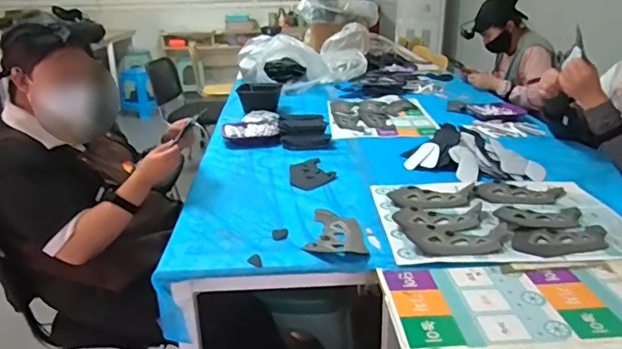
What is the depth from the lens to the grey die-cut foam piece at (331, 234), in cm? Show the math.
Edges: (302, 248), (369, 251)
True span parallel to the image plane ≈ 14.0 cm
Span in pixels = √((369 − 302)² + (251 − 248)²) = 67 px
Focal length ≈ 500 px
Distance = focal length × true span / span in pixels = 500 × 14.0 / 67 = 104.5 cm
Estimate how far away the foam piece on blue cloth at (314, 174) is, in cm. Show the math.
Edges: (290, 185), (334, 171)
True span parallel to the image plane ≈ 12.8 cm
Span in pixels = √((334 − 290)² + (185 − 171)²) = 46 px
Distance = focal length × true span / span in pixels = 500 × 12.8 / 46 = 139.1 cm
